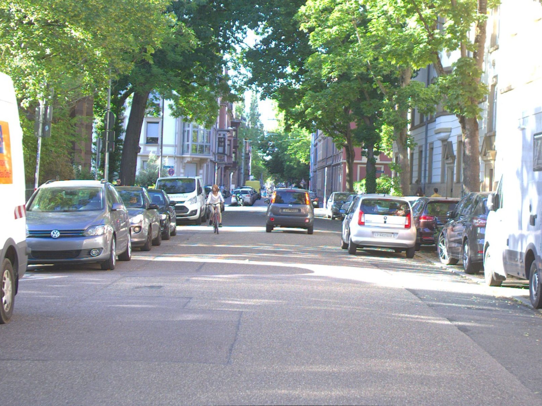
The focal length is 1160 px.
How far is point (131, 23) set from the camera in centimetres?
2451

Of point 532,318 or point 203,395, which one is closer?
point 203,395

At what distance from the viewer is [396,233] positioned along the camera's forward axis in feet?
91.2

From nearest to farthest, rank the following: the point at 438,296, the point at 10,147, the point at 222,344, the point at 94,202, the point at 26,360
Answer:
the point at 26,360
the point at 222,344
the point at 10,147
the point at 438,296
the point at 94,202

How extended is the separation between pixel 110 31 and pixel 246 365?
580 inches

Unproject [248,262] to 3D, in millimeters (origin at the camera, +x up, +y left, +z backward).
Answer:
(-1159, 438, -22738)

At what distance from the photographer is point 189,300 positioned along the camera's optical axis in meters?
14.8

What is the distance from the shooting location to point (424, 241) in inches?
1226

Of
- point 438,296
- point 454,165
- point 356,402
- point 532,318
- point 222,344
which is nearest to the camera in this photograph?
point 356,402

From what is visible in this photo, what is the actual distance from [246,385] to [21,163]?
16.1 feet

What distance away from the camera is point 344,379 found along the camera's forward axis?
9278 mm

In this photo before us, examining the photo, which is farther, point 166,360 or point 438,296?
point 438,296

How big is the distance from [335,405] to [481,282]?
13663mm

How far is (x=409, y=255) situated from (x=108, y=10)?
995 centimetres

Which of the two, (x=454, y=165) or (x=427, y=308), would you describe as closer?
(x=427, y=308)

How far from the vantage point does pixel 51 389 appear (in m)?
8.37

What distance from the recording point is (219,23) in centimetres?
5738

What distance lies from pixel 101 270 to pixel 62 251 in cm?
81

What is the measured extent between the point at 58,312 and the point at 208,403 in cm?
567

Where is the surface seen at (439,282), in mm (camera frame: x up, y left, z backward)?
(-1388, -2986, -20479)

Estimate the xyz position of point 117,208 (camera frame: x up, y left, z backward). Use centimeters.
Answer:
(-10, 269, -2046)

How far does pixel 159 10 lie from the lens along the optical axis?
80.7 feet

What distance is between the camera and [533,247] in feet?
55.2
